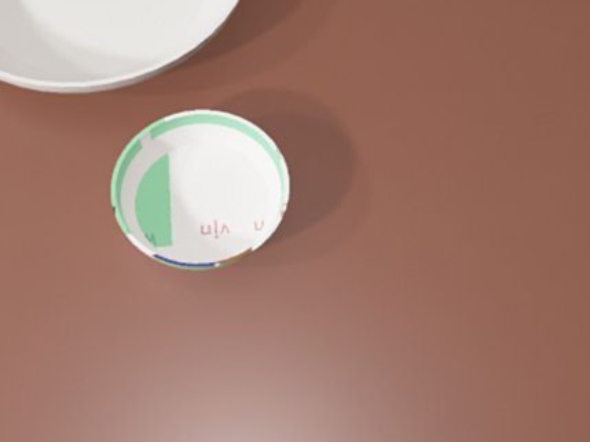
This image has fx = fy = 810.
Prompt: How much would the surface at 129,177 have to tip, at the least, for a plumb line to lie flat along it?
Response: 26 degrees

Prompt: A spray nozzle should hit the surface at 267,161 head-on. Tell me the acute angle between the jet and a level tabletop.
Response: 24 degrees

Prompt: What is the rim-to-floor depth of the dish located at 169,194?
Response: 11 millimeters

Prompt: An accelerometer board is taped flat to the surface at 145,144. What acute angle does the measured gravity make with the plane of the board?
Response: 20 degrees

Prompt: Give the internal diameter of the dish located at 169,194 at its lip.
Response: 53 millimeters

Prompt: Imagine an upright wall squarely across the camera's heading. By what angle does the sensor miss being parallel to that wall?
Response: 64 degrees

